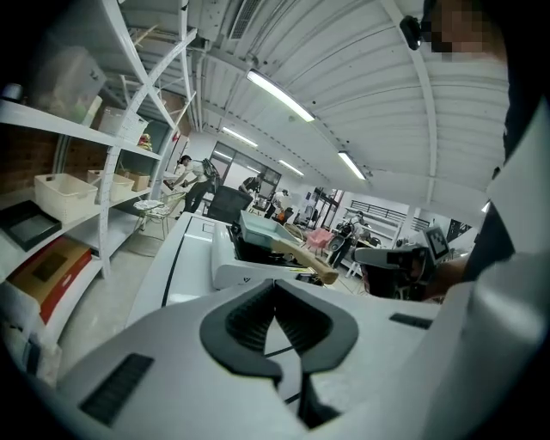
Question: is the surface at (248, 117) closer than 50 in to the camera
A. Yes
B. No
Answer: B. No

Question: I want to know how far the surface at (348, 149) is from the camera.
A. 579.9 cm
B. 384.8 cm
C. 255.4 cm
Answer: C. 255.4 cm

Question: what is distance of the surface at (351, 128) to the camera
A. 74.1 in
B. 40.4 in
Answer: A. 74.1 in

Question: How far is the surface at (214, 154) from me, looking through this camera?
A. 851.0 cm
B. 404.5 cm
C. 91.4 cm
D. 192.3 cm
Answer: B. 404.5 cm

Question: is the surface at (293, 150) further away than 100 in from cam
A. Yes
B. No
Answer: A. Yes

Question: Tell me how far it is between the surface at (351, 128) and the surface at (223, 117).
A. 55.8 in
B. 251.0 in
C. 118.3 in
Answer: C. 118.3 in

